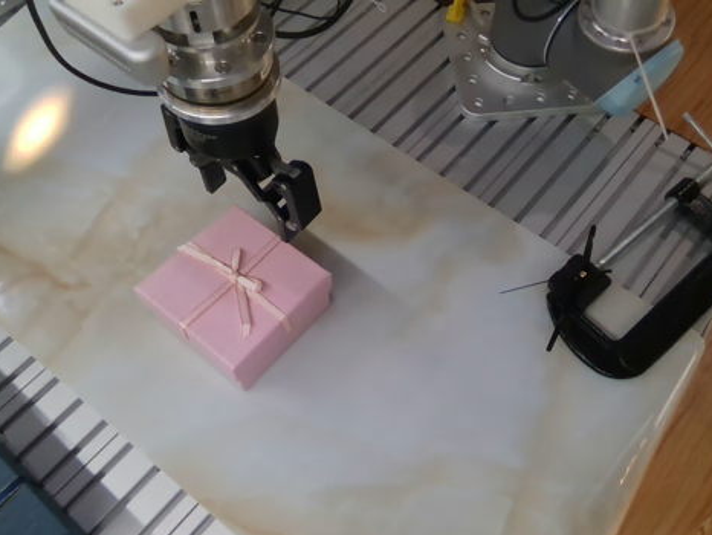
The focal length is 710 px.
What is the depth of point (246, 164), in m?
0.56
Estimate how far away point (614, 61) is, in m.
0.85
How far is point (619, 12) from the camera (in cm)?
79.3
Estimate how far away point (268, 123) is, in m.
0.53
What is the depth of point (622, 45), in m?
0.82
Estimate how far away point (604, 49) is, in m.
0.84
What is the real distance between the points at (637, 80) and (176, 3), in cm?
61.0
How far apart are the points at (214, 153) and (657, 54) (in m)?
0.58
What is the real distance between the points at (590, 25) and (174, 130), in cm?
51.7
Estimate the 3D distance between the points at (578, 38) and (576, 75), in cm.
5.0
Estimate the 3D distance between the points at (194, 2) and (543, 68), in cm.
67.8
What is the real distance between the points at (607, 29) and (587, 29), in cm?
2.7
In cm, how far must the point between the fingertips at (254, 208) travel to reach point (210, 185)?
4.6
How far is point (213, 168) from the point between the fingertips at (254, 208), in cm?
5.1
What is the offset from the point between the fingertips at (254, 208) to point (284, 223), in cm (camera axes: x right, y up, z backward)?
3.4, -1.7, 4.3
